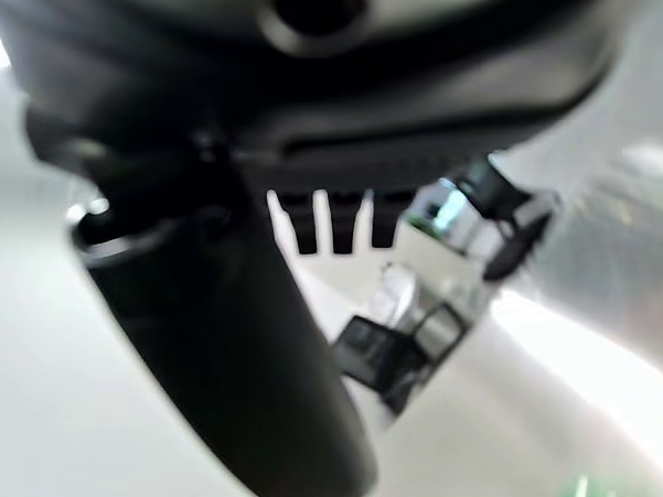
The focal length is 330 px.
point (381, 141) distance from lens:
59 mm
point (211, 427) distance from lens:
78 mm
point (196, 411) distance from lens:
77 mm
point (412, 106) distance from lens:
52 mm
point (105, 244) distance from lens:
65 mm
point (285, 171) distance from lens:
70 mm
